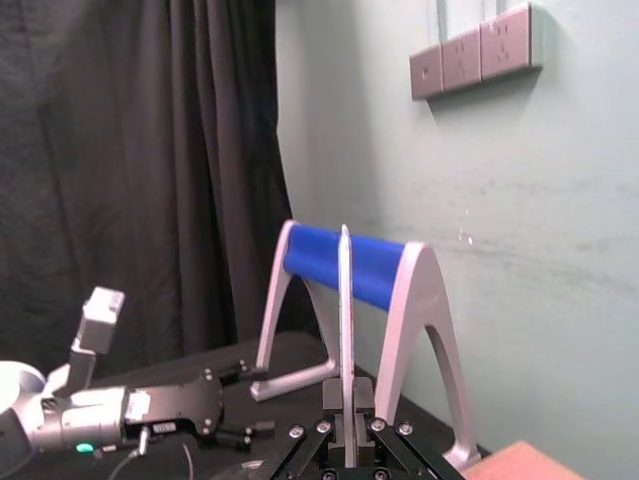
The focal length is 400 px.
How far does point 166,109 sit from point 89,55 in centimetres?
25.6

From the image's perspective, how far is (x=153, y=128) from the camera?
111.2 cm

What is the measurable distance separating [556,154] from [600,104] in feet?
0.28

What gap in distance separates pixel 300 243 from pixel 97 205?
0.84 meters

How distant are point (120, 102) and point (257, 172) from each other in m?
0.46

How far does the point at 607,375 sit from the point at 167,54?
1.22 m

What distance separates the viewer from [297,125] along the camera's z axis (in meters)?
1.32

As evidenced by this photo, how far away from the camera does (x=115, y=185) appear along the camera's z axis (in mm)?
1149

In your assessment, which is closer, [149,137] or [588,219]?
[588,219]

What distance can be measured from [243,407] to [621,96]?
2.267 ft

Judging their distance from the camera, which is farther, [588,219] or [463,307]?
[463,307]

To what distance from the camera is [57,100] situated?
3.601 ft

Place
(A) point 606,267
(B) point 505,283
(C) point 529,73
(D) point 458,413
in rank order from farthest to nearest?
1. (B) point 505,283
2. (C) point 529,73
3. (A) point 606,267
4. (D) point 458,413

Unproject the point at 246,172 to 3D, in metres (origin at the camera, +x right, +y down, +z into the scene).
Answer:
(-0.179, -0.165, 0.983)

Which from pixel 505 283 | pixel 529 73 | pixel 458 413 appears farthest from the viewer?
pixel 505 283

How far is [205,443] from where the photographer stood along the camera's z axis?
1.269 feet

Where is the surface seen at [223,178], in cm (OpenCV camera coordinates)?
(-22.9, -14.6, 95.4)

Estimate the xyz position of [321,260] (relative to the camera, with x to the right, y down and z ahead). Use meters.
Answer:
(0.003, 0.027, 0.522)

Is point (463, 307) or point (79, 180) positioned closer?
point (463, 307)

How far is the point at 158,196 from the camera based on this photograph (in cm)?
112.9

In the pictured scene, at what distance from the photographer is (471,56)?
26.73 inches

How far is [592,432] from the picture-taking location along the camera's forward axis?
24.51 inches

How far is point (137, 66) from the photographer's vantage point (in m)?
1.12
